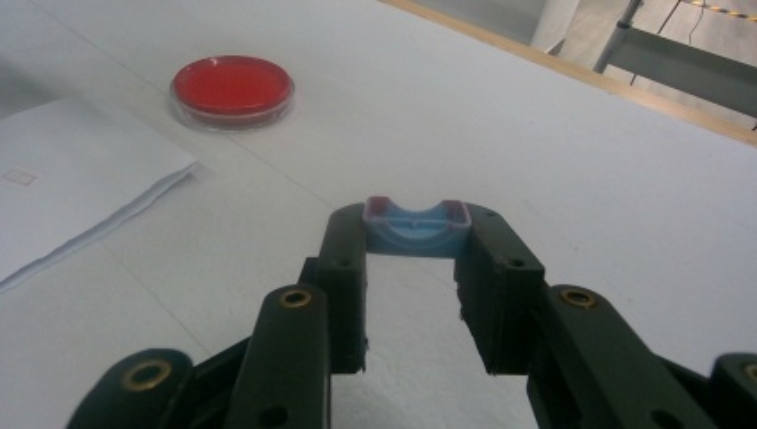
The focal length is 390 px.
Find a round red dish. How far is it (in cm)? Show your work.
Location: (232, 92)
Endpoints: (172, 92), (291, 92)
Span in pixels = 291 - 172 = 119 px
Real span ≈ 7.4 cm
Depth = focal length * real span / span in pixels = 390 * 7.4 / 119 = 24.3 cm
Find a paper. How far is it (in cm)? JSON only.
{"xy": [90, 165], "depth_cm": 19.8}
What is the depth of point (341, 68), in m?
0.33
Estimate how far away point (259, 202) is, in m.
0.21
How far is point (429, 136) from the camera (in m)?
0.27
